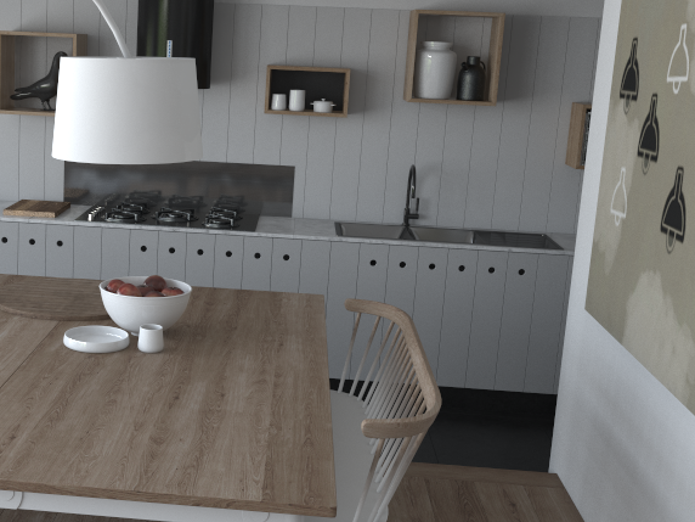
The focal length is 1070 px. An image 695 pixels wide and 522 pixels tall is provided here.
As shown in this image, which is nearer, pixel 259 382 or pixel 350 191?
pixel 259 382

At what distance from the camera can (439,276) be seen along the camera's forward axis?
18.9ft

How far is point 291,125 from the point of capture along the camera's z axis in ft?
20.1

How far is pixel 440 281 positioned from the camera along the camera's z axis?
18.9 ft

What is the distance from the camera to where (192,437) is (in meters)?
2.71

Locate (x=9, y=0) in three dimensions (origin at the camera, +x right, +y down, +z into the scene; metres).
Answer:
(-1.93, -1.49, 5.93)

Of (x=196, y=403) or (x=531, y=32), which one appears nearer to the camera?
(x=196, y=403)

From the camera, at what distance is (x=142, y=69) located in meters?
2.92

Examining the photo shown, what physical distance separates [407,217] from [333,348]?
2.98 feet

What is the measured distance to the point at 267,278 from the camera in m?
5.72

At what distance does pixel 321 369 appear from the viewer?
3378mm

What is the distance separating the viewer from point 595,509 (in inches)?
163

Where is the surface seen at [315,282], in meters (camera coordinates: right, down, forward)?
(-0.17, 0.12, 5.73)

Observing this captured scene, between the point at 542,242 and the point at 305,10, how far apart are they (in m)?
1.82

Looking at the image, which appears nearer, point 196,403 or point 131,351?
point 196,403

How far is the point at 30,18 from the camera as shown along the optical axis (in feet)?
19.5

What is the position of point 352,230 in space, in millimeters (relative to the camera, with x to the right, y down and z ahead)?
(25, -172, 6146)

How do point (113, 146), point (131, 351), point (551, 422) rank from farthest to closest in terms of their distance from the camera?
1. point (551, 422)
2. point (131, 351)
3. point (113, 146)

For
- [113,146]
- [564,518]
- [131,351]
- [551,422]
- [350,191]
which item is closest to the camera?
[113,146]

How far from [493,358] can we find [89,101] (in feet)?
11.2

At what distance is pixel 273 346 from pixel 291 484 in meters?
1.14

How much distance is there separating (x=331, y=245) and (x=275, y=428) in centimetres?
347

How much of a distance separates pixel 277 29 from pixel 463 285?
5.75 feet
